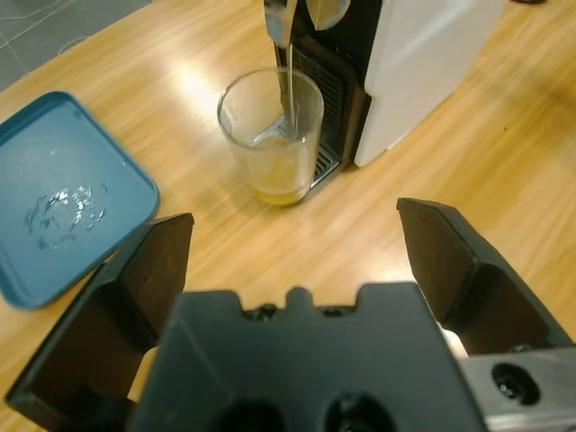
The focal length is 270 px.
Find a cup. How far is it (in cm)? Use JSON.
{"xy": [273, 162], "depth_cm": 18.2}
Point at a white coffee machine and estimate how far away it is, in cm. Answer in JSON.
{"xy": [384, 60], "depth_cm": 16.3}
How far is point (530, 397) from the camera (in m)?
0.04
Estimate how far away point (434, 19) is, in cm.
16.4
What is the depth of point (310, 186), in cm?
24.8
